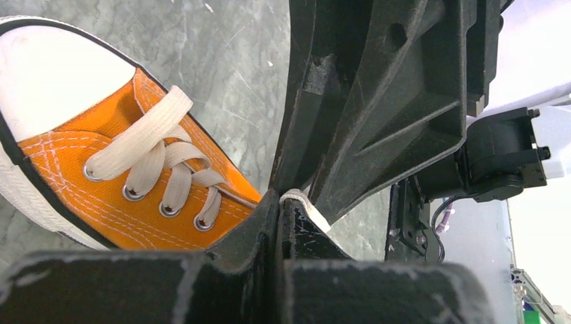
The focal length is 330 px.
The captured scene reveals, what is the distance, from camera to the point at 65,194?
0.431 ft

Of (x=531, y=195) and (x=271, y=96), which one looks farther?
(x=531, y=195)

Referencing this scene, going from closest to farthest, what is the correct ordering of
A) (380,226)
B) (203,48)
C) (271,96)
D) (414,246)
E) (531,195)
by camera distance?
(203,48) < (271,96) < (380,226) < (414,246) < (531,195)

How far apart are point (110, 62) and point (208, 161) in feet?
0.211

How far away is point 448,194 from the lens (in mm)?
391

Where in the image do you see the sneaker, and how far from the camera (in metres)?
(92, 158), 0.127 metres

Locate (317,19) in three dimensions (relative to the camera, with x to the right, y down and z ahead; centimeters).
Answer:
(1.3, -5.7, 12.9)

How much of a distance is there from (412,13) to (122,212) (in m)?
0.134

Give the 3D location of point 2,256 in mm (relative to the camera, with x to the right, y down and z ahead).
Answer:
(-120, 40, 142)

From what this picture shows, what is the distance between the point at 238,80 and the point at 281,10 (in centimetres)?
11.2

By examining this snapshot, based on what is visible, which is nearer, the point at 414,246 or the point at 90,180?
the point at 90,180

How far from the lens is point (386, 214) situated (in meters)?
0.370

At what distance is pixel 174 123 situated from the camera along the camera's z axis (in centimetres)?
14.5

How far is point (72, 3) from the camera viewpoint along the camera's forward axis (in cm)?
18.6

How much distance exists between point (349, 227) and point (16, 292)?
300 millimetres

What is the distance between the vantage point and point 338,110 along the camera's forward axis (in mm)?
149

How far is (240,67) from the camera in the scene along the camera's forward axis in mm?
265

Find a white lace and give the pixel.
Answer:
(315, 215)

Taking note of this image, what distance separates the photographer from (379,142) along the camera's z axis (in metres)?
0.127
